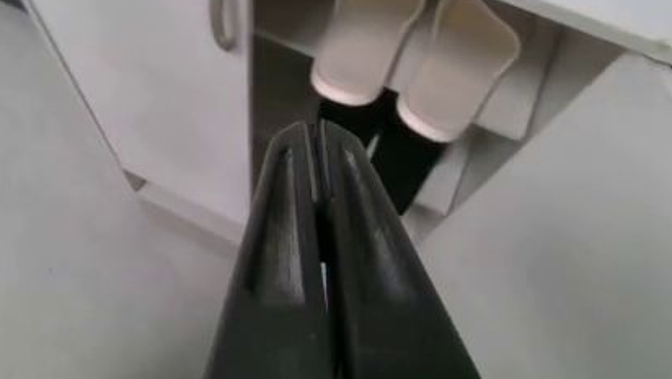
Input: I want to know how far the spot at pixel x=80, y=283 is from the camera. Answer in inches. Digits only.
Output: 41.5
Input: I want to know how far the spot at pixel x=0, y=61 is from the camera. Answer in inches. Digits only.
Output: 46.6
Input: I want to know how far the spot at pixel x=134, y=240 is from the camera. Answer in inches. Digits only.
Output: 42.8
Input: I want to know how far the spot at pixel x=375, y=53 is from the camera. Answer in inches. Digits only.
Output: 22.0
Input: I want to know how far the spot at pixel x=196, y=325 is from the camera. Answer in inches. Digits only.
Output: 41.6
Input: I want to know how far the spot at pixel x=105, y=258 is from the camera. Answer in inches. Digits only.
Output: 42.2
